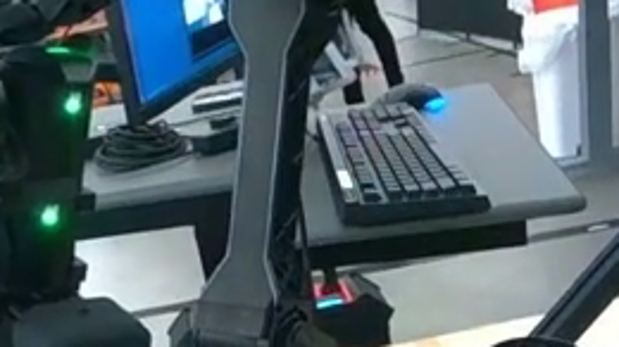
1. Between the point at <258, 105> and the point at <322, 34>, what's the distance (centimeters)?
6.6 centimeters
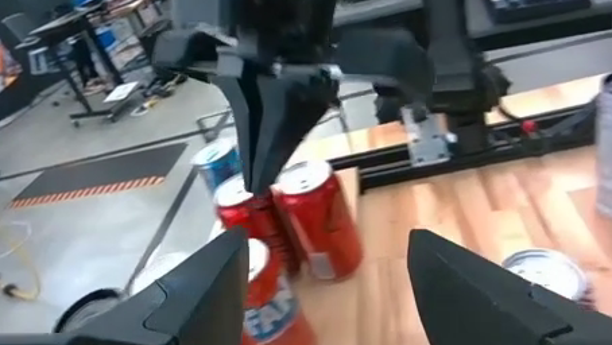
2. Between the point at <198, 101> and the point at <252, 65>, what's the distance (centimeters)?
365.4 centimeters
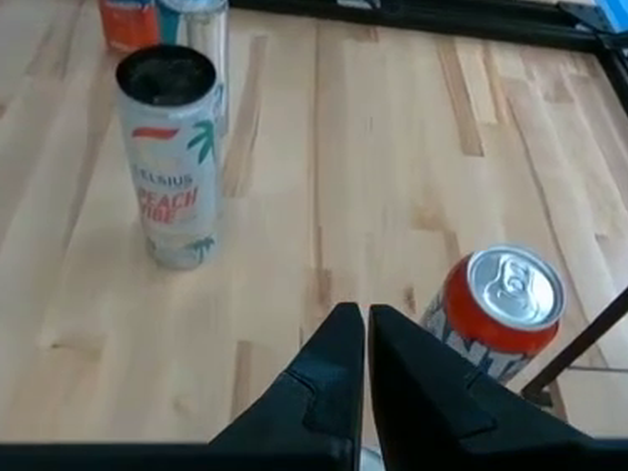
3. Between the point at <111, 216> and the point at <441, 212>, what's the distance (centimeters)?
27.4 centimeters
